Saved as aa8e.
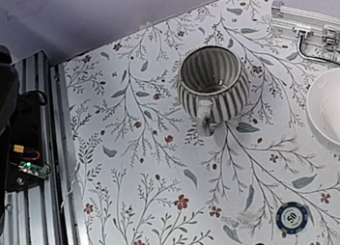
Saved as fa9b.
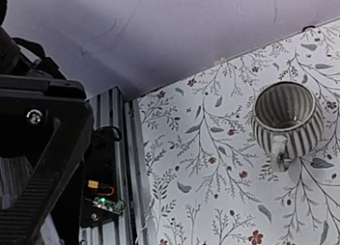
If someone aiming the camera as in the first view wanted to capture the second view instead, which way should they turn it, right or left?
Left

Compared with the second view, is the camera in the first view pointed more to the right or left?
Right

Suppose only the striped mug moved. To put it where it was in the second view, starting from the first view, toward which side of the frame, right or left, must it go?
Right

